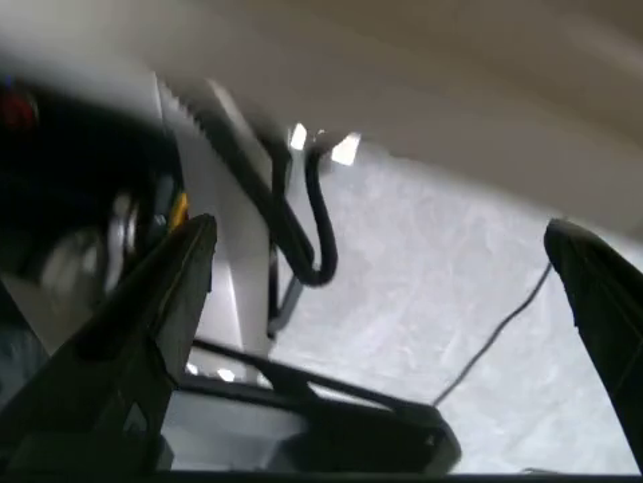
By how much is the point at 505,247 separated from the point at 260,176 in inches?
22.23

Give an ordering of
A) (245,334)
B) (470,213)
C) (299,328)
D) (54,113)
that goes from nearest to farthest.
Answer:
(54,113) → (245,334) → (470,213) → (299,328)

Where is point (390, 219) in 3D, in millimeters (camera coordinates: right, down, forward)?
(126, -40, 786)

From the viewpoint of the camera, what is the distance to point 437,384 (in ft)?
3.721

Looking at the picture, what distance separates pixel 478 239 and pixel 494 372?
445mm

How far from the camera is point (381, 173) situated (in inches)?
28.75

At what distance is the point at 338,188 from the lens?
74.6 cm

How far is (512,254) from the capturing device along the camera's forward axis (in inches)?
32.46

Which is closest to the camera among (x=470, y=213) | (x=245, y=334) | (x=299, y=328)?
(x=245, y=334)

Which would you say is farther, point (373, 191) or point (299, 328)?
point (299, 328)

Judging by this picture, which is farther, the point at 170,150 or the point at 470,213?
the point at 470,213

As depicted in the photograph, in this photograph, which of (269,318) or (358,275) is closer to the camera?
(269,318)

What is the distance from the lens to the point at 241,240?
493 millimetres

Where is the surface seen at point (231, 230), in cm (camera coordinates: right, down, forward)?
(-9.6, -1.2, 47.8)

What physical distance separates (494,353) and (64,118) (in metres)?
0.973

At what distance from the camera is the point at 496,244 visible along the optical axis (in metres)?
0.813

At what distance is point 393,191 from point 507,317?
42.8 cm

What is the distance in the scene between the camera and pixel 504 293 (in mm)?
895

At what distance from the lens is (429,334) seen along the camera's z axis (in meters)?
0.999

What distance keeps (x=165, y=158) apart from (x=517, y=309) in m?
0.794

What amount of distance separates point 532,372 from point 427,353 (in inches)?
10.95

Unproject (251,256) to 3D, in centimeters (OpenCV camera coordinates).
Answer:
(-8.0, 1.8, 51.2)

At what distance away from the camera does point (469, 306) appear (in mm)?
925
